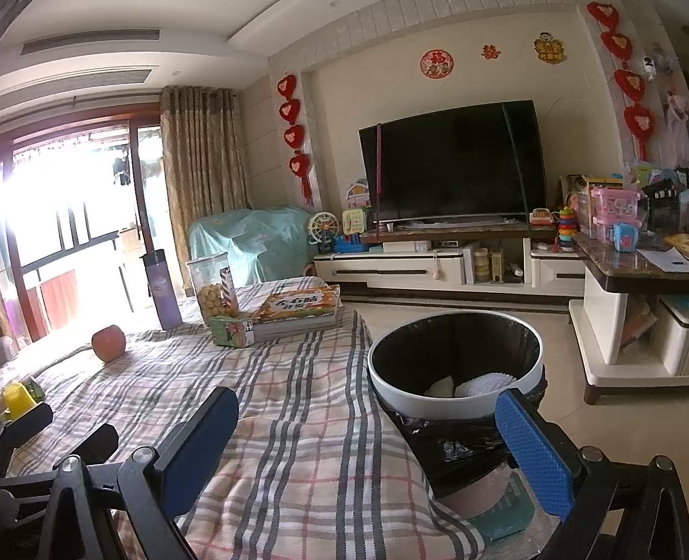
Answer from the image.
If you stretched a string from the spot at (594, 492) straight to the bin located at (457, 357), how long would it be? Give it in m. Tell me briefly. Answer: The distance is about 0.37 m.
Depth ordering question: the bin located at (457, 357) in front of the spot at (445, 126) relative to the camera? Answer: Yes
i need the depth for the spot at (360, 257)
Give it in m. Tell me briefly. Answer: Looks like 2.04 m.
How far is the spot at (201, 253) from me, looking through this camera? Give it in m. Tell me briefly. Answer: The spot at (201, 253) sits about 2.31 m away.
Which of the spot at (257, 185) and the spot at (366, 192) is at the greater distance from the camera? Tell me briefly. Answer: The spot at (257, 185) lies farther out.
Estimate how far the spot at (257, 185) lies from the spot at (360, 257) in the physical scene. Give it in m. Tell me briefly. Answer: The distance is about 1.50 m.
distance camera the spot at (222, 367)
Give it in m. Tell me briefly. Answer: 0.42 m or so.
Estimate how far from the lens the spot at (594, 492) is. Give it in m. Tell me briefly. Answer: Looks like 0.04 m.
